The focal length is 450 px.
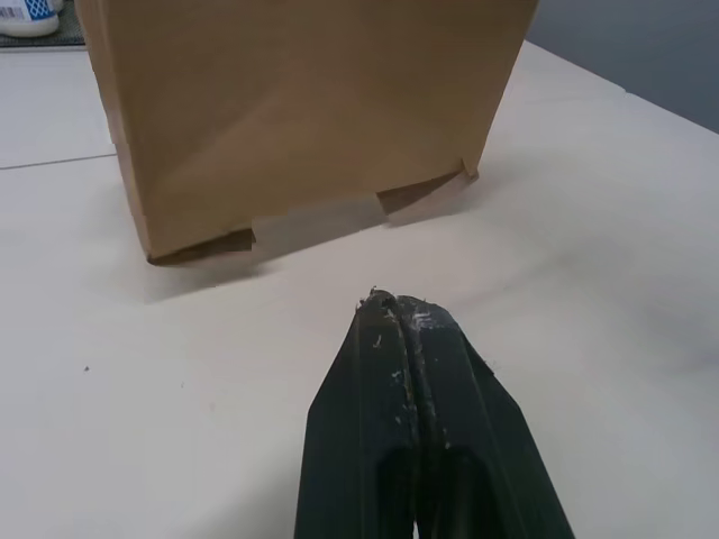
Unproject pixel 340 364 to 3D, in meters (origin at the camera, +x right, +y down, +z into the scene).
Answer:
(-0.003, 0.015, 0.074)

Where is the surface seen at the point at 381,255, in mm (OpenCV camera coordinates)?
(14, -10, 270)

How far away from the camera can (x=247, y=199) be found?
204 mm

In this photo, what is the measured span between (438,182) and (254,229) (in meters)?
0.123

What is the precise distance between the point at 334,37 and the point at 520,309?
172 mm

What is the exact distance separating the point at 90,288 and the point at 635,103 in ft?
2.059

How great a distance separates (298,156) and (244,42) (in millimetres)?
57

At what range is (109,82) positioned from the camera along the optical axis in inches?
5.72

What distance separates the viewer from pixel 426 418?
0.062m

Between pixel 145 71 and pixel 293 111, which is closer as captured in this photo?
pixel 145 71

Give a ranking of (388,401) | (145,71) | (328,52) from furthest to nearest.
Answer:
(328,52)
(145,71)
(388,401)

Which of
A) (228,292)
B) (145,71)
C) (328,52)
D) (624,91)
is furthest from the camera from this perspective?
(624,91)

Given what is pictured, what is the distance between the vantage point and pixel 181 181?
0.179 meters

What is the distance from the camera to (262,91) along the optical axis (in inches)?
6.88

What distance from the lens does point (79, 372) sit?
0.185 metres

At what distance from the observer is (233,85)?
167 mm

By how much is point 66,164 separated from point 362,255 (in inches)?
7.94

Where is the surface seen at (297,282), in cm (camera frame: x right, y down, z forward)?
(-3.3, 0.6, 24.3)

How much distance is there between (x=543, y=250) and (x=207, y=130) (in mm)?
225

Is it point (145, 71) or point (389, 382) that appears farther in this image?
point (145, 71)

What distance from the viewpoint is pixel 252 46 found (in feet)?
0.528

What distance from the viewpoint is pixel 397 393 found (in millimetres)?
64

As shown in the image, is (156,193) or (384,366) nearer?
(384,366)
